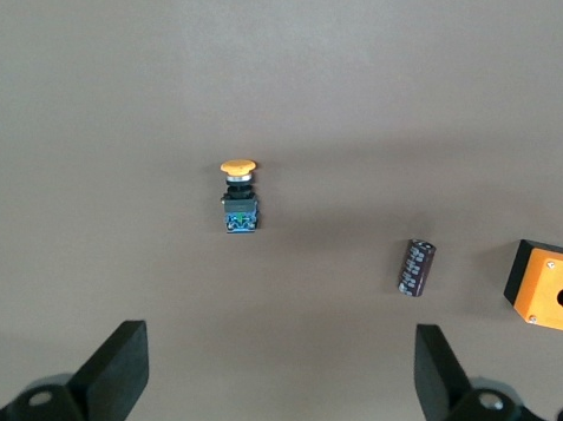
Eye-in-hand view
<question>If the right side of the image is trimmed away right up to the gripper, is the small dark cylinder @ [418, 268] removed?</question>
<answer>yes</answer>
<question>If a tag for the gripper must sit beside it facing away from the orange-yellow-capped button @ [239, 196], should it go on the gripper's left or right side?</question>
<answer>right</answer>
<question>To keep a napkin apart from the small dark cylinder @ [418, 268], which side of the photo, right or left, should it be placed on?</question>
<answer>left</answer>
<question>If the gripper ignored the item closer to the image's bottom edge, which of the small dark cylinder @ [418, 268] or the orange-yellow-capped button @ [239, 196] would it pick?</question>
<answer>the orange-yellow-capped button</answer>
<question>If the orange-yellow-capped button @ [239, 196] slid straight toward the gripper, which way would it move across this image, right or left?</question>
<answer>right</answer>
